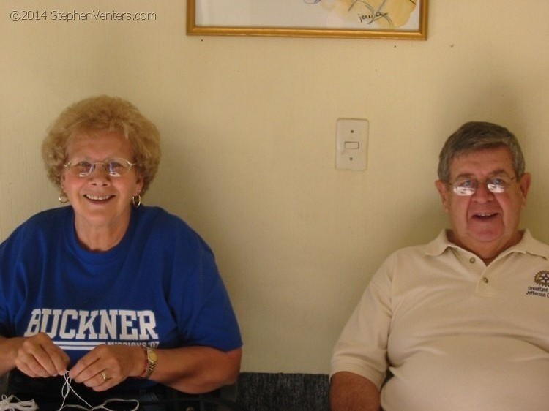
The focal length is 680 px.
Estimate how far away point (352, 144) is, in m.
1.860
